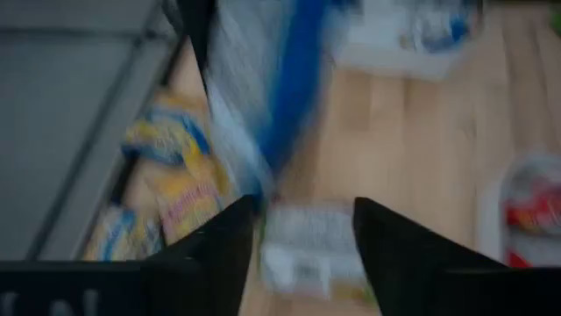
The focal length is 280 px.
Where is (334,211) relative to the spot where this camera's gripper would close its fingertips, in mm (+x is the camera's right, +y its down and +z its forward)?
(48, 37, 207)

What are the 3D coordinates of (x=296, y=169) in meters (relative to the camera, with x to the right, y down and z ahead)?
(0.020, 0.013, 0.394)

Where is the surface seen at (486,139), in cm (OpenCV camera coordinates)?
(27.0, -2.8, 37.1)

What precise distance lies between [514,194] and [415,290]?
0.923 ft

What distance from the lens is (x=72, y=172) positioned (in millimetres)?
1519

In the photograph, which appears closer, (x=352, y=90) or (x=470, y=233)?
(x=470, y=233)

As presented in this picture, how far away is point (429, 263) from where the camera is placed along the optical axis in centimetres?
6.1

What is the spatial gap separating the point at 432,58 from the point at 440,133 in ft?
0.423

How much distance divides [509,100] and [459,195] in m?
0.162

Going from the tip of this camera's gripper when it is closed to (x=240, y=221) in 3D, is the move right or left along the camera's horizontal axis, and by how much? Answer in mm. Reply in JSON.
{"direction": "left", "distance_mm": 22}

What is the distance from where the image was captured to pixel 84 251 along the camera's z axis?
1.220ft

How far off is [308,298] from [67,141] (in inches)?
71.74

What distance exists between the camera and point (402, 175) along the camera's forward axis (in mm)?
369

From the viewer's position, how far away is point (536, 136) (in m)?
0.362

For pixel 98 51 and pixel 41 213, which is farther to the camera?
pixel 98 51

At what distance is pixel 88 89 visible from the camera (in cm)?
177.0

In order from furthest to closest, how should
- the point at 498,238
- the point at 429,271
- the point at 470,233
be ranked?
the point at 470,233
the point at 498,238
the point at 429,271

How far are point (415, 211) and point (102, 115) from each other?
1.823m

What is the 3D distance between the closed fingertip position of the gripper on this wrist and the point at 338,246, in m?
0.210

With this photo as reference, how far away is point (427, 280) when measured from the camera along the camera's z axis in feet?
0.204

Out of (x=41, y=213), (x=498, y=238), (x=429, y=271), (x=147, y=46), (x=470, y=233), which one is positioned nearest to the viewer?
(x=429, y=271)

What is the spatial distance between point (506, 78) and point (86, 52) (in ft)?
7.718

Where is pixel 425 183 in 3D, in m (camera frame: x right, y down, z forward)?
(0.183, 0.029, 0.360)

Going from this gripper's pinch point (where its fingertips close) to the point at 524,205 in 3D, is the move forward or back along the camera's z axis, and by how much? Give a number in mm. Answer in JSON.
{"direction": "forward", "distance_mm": 150}

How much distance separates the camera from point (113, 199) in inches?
16.11

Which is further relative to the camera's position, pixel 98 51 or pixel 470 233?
pixel 98 51

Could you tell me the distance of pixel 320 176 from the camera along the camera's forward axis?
15.17 inches
